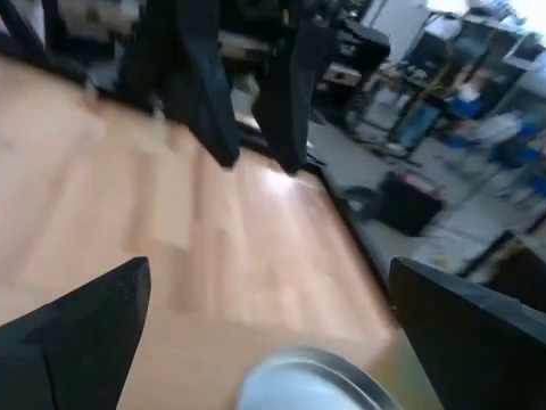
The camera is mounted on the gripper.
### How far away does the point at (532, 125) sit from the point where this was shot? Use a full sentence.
Measured from the camera, the point at (532, 125) is 191.7 in away.

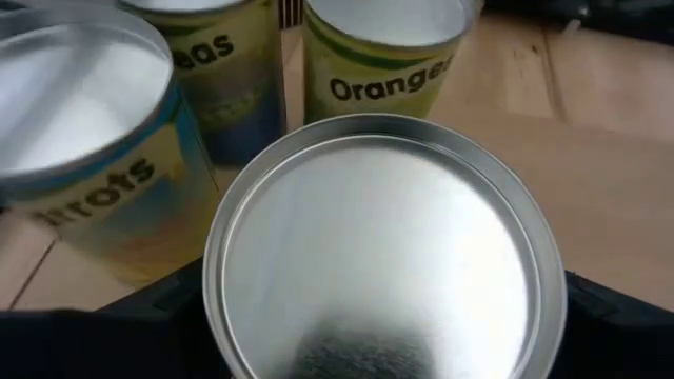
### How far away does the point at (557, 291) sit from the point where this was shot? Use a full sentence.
Measured from the camera, the point at (557, 291) is 2.7 in away.

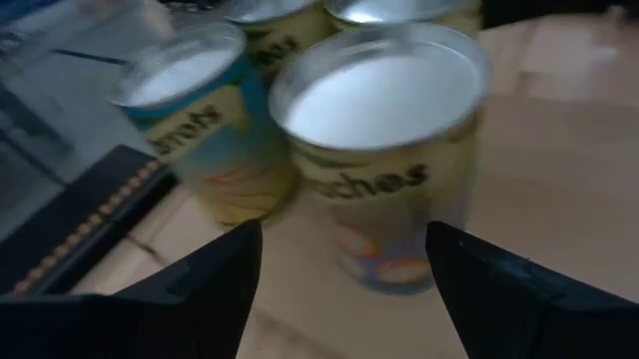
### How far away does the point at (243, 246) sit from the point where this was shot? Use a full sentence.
Measured from the camera, the point at (243, 246) is 3.3 in away.

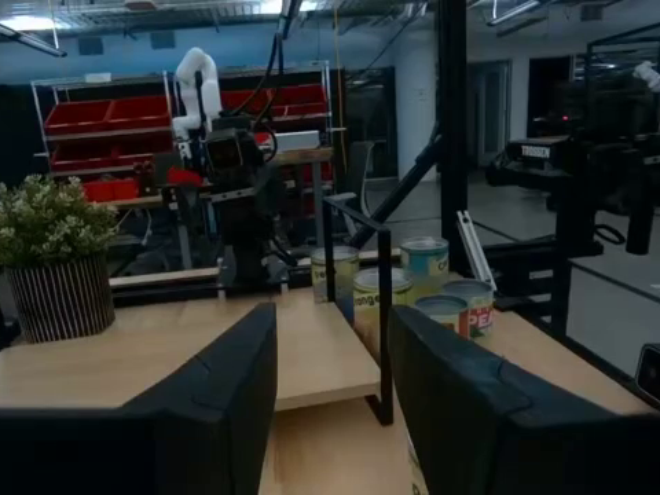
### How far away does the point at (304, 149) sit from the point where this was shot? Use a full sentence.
Measured from the camera, the point at (304, 149) is 104.8 in away.

